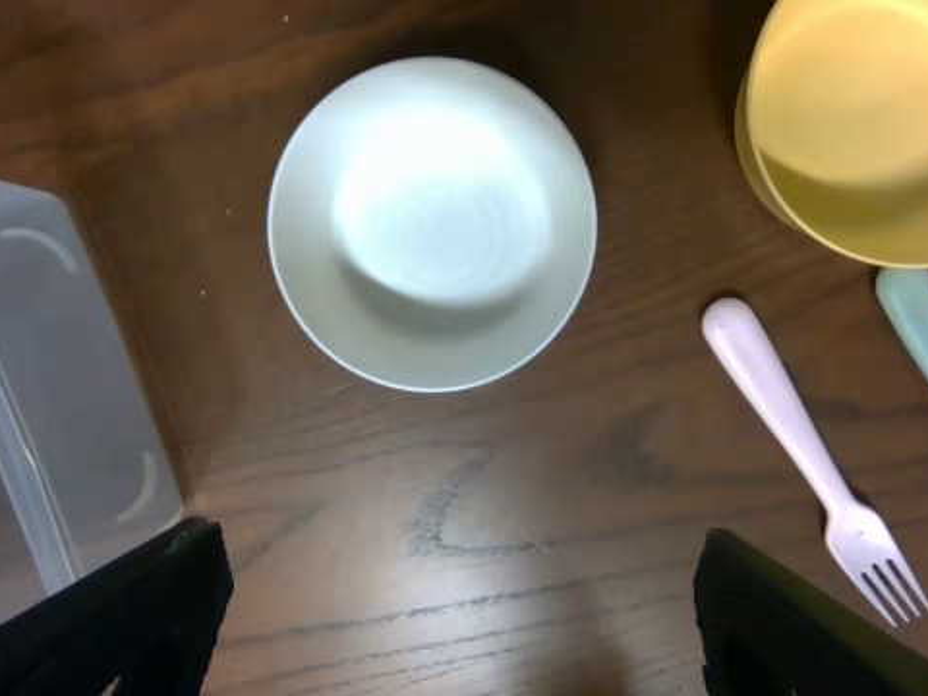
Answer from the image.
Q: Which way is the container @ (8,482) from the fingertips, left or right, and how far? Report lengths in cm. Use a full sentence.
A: The lateral offset of the container @ (8,482) from the gripper fingertips is 14.0 cm left.
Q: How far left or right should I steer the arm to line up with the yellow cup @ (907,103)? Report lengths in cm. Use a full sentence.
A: Centering the tool tip on the yellow cup @ (907,103) calls for a sideways translation of 18.2 cm right.
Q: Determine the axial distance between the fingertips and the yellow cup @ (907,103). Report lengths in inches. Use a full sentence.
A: Depth-wise, along the approach, the yellow cup @ (907,103) lies in front of the fingers by 7.8 in.
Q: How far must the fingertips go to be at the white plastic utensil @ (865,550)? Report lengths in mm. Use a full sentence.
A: Right now, the white plastic utensil @ (865,550) is 262 mm from the gripper tips.
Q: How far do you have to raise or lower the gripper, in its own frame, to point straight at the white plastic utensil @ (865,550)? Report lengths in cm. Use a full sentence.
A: For the arm to point straight at the white plastic utensil @ (865,550), its up/down shift in the gripper's own frame is 12.5 cm down.
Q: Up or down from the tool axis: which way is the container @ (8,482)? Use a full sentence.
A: To aim directly at the container @ (8,482), the end effector must shift, in its own frame, down.
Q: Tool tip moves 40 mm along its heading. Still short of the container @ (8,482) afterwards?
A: Yes
